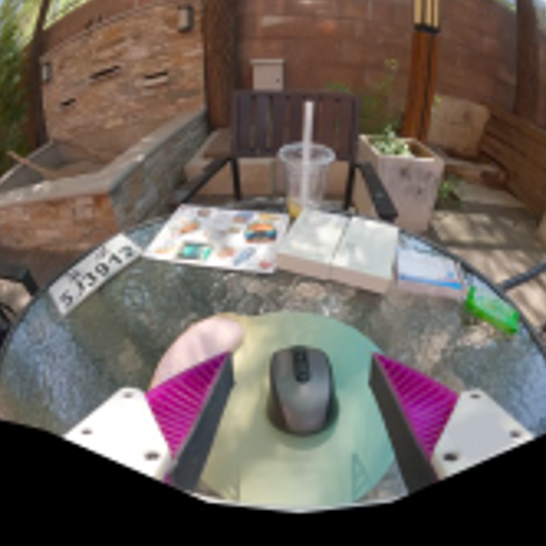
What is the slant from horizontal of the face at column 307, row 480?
Approximately 1 deg

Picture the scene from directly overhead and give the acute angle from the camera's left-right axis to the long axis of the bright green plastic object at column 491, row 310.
Approximately 40 deg

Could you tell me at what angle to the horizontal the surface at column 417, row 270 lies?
Approximately 2 deg

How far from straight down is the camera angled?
Approximately 47 deg

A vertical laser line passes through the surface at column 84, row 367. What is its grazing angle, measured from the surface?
Approximately 90 deg

